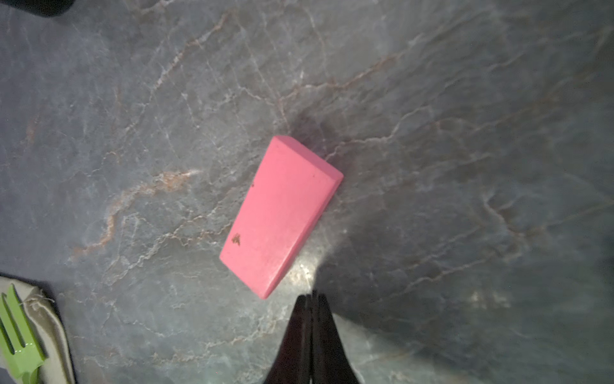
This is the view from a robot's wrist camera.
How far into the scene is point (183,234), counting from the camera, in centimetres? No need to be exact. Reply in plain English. Point (183,234) appears at a camera distance of 13 centimetres.
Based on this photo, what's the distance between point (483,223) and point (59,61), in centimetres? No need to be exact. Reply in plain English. Point (483,223) and point (59,61) are 25 centimetres apart.
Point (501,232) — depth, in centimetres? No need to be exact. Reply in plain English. Along the camera's viewing axis, point (501,232) is 7 centimetres out.
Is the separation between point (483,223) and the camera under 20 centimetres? yes
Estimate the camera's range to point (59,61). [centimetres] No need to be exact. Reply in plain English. Point (59,61) sits 14 centimetres from the camera.
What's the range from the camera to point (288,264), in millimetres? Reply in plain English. The range from the camera to point (288,264) is 86 millimetres.
